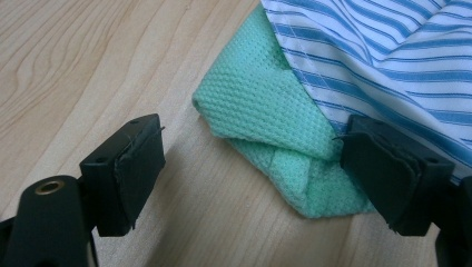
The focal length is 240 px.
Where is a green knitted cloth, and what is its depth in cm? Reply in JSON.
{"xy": [257, 108], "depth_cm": 8.2}
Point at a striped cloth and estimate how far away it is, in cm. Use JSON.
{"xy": [377, 52], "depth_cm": 10.1}
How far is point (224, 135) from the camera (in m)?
0.08
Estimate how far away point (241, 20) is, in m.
0.14
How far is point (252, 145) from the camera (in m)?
0.09
